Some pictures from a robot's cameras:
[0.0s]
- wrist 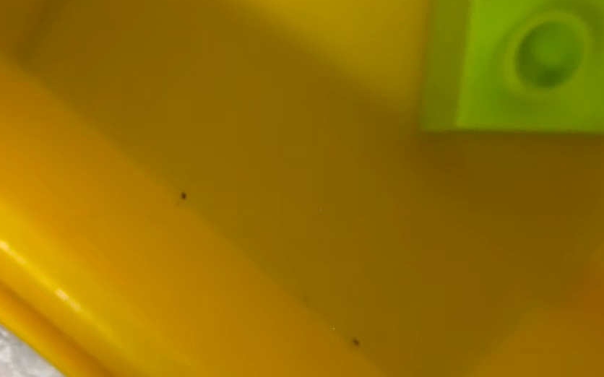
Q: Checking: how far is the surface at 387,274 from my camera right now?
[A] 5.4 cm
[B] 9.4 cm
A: [B]
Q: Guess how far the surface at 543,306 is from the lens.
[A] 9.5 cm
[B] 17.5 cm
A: [A]
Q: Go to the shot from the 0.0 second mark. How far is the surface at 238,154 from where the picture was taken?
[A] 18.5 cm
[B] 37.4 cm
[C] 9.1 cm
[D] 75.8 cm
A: [C]
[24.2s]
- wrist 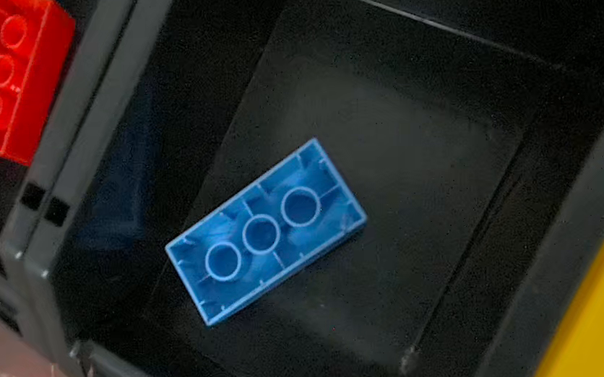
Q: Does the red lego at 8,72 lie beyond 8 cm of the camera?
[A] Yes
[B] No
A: [A]
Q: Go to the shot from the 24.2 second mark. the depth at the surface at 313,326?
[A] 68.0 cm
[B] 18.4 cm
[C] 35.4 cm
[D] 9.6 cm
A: [B]
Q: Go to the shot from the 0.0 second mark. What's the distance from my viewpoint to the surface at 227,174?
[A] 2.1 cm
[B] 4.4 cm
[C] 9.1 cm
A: [C]
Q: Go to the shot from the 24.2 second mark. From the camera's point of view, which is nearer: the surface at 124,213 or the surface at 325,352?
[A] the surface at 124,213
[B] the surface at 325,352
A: [A]
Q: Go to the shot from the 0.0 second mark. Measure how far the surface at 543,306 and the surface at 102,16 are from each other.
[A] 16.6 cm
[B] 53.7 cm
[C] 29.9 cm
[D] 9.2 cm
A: [D]
